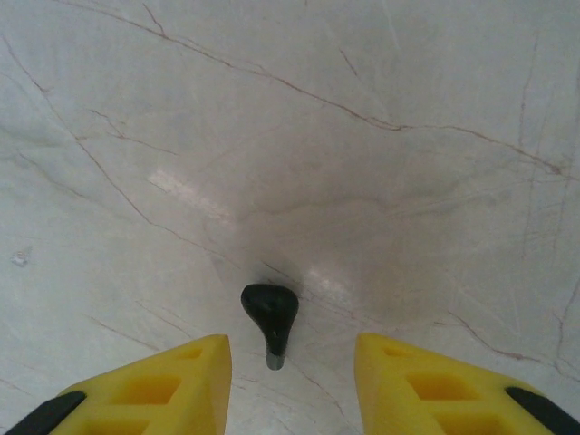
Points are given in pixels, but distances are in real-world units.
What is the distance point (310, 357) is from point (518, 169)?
0.080 m

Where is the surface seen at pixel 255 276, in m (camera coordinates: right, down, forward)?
(-0.009, 0.017, 0.106)

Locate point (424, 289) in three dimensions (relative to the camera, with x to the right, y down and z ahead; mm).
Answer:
(38, 19, 98)

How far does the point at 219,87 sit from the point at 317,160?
0.030 metres

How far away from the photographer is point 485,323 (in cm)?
9.8

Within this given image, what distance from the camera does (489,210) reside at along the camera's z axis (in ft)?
0.282

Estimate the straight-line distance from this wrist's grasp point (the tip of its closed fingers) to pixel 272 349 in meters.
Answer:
0.015

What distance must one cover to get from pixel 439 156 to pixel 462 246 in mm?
25

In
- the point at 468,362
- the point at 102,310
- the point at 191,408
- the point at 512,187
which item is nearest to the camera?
the point at 191,408

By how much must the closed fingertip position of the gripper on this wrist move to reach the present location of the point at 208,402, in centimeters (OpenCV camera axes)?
(-1.7, 0.2, -2.1)

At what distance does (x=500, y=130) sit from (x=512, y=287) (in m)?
0.042

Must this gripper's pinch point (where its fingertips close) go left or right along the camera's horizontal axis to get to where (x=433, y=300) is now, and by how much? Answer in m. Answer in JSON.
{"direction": "right", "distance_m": 0.039}

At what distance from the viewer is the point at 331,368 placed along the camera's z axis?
114 mm

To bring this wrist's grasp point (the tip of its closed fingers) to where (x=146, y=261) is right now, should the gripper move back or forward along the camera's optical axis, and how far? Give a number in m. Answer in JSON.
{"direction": "forward", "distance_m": 0.019}

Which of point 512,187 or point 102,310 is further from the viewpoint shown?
point 102,310

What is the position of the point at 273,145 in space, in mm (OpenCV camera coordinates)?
(-3, -18, 90)

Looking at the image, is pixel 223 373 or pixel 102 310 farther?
pixel 102 310

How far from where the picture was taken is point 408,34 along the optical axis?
0.247 feet

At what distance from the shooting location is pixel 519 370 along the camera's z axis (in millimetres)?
102

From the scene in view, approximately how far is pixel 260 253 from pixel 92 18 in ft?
0.240

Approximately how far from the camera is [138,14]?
8.4 centimetres

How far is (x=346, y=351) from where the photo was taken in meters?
0.111

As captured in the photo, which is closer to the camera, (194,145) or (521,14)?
(521,14)

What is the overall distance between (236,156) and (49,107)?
0.055 meters

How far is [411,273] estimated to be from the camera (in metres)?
0.096

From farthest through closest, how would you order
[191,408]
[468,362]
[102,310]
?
1. [102,310]
2. [468,362]
3. [191,408]

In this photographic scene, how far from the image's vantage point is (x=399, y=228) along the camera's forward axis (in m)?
0.092
